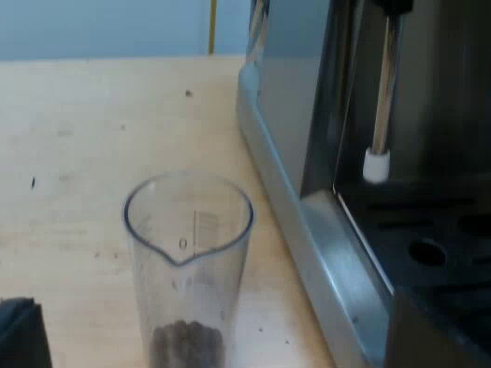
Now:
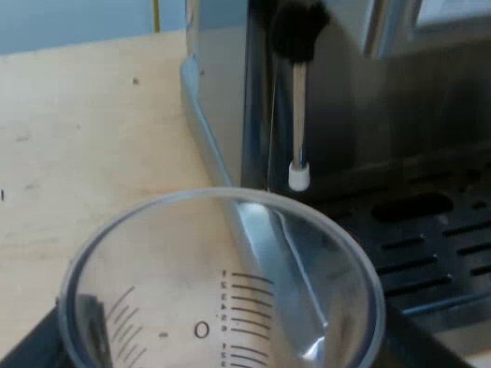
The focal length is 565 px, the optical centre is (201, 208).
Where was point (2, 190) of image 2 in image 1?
[34, 178]
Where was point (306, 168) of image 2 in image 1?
[386, 155]
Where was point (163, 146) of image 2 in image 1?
[211, 154]
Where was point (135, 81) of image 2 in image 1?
[187, 94]
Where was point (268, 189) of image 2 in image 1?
[334, 190]
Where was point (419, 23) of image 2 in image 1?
out of view
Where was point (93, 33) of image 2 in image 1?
hidden
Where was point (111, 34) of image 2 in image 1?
hidden
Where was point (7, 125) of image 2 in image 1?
[48, 120]
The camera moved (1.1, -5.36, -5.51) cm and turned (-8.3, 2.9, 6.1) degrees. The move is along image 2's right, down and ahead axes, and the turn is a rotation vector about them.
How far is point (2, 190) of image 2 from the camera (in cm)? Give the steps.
Match in image 1: (34, 178)
Lens distortion: small
Without the rotation = (34, 178) rotated by (8.3, -2.9, -6.1) degrees = (-7, 114)
Shift in y = 114 - 190 = -76 px
Pixels from centre = 114 - 208 = -94 px
Depth = (focal length * move down - pixels from centre * move ahead) / shift = (565 * (-5.36) - (-94) * (-5.51)) / (-76) = (-3028.4 - 517.94) / (-76) = -3546.34 / (-76) = 46.7 cm
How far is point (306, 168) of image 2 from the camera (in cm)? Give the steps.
Match in image 1: (386, 155)
Lens distortion: small
Without the rotation = (386, 155) rotated by (8.3, -2.9, -6.1) degrees = (348, 54)
Shift in y = 54 - 168 = -114 px
Pixels from centre = 54 - 208 = -154 px
Depth = (focal length * move down - pixels from centre * move ahead) / shift = (565 * (-5.36) - (-154) * (-5.51)) / (-114) = (-3028.4 - 848.54) / (-114) = -3876.94 / (-114) = 34.0 cm
